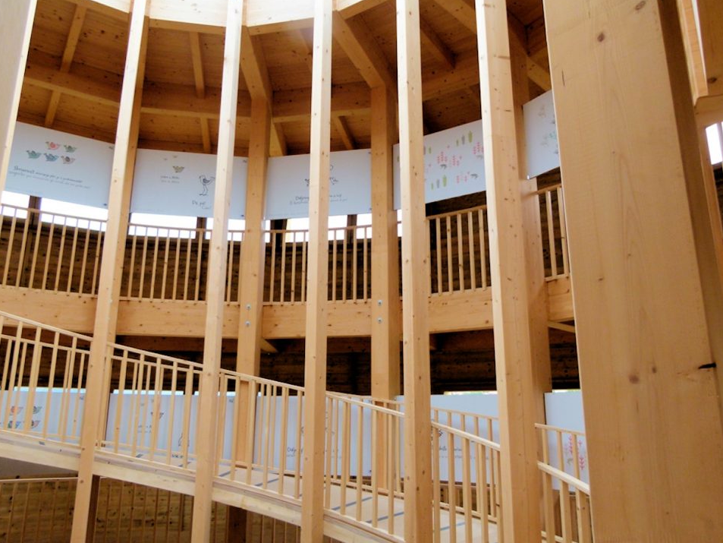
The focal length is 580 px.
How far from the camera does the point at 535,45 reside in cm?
725

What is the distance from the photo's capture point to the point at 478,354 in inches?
377

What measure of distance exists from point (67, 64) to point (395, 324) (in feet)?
19.3

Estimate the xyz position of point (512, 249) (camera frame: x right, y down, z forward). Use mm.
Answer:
(821, -120, 3163)

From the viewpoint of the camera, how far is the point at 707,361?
0.86 m

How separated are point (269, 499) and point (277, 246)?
6.29 m

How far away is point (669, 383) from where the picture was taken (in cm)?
88

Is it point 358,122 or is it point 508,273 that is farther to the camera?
point 358,122

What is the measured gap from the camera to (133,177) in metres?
8.35

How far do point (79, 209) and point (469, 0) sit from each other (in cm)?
695

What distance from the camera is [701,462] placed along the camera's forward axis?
832 millimetres

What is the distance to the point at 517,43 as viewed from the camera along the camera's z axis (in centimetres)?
711

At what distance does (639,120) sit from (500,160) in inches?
90.8

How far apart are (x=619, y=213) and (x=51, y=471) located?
1000 centimetres

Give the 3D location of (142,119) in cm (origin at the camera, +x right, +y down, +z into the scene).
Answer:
(-375, -259, 985)

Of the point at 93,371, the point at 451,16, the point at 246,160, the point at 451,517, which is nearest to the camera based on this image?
the point at 451,517

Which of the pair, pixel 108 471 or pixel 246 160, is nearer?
pixel 108 471

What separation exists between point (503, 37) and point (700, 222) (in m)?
2.78

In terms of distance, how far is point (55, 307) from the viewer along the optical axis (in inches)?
283

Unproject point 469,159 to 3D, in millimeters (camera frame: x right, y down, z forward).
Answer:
(1398, -1448, 7541)

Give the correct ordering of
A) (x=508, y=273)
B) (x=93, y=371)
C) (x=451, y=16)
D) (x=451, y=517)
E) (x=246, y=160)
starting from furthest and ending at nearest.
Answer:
(x=246, y=160) → (x=451, y=16) → (x=93, y=371) → (x=451, y=517) → (x=508, y=273)

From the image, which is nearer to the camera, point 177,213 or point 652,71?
point 652,71

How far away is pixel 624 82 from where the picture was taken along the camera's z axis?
100cm
